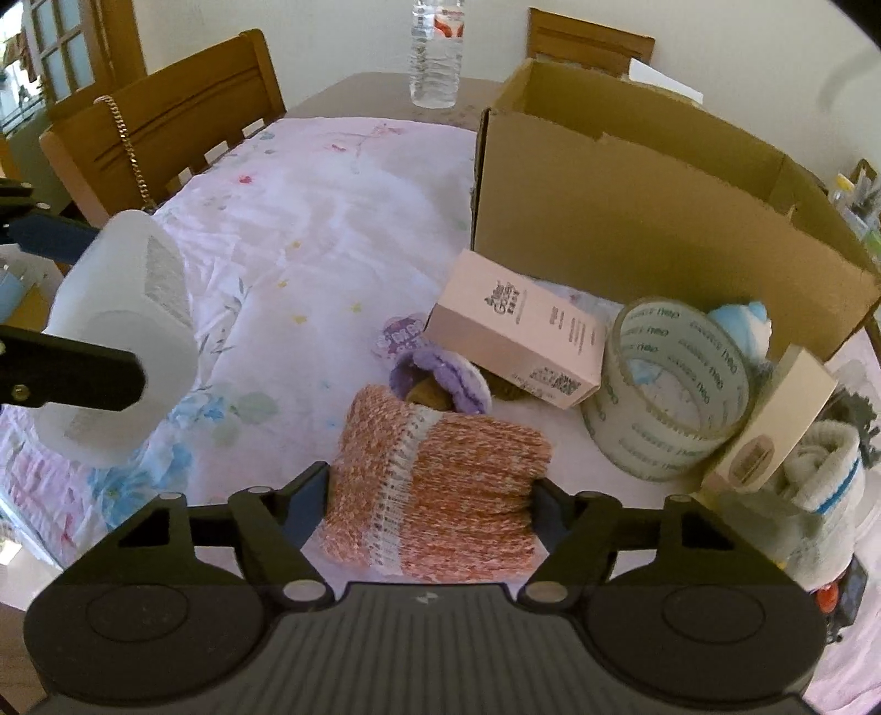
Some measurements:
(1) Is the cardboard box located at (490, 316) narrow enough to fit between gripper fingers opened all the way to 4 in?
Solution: yes
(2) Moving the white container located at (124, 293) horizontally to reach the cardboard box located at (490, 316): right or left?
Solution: right
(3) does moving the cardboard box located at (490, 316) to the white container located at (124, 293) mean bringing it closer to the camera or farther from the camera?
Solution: closer
